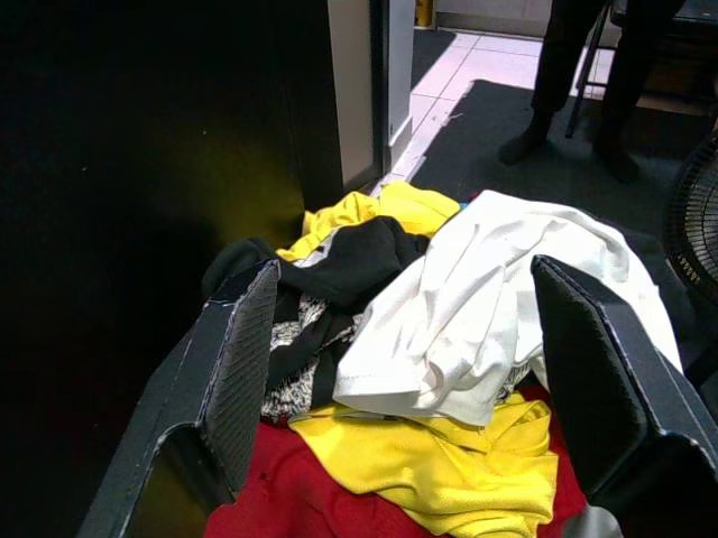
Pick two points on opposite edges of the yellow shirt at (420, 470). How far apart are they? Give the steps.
Physical span ≈ 15.1 cm
Edge pixels: (332, 476), (557, 463)
Span in pixels = sqrt((557 - 332)^2 + (476 - 463)^2) = 225 px
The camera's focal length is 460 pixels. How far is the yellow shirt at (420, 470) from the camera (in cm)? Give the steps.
Distance = focal length * physical span / span in pixels = 460 * 15.1 / 225 = 30.9 cm
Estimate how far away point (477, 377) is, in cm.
27.8
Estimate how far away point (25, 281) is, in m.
0.238
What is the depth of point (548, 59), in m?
1.265
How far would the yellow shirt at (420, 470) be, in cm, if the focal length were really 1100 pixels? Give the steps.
Distance = focal length * physical span / span in pixels = 1100 * 15.1 / 225 = 73.8 cm
